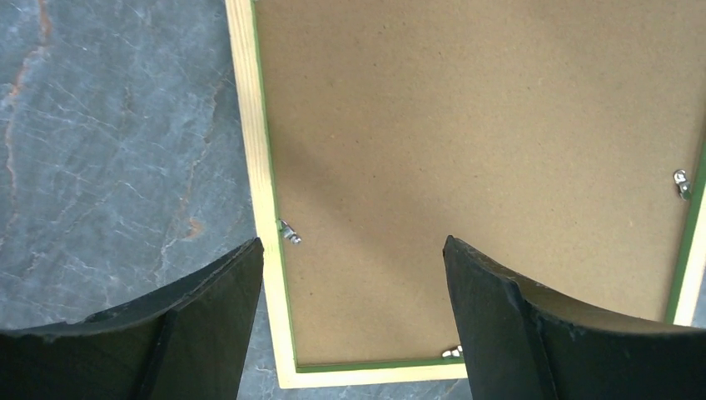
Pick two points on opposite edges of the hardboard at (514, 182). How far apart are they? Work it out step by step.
Actual size ≈ 29.3 cm
Endpoints: (275, 182), (673, 182)
Size in the image = 673 − 275 = 398 px
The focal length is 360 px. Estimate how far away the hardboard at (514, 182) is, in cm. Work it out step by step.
Depth = focal length × actual size / size in the image = 360 × 29.3 / 398 = 26.5 cm
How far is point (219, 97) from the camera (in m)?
0.25
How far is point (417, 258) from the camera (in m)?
0.28
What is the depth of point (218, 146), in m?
0.26
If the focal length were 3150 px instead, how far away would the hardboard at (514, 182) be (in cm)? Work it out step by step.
Depth = focal length × actual size / size in the image = 3150 × 29.3 / 398 = 231.9 cm
